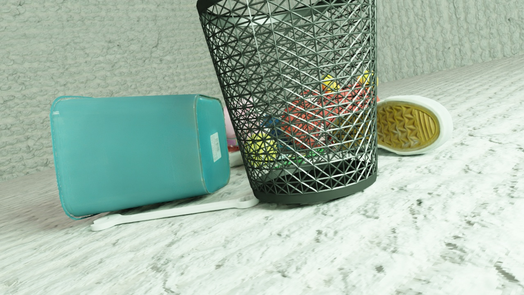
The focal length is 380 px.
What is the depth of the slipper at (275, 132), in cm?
91.2
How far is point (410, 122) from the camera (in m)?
0.561
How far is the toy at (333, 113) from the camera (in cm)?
75.7
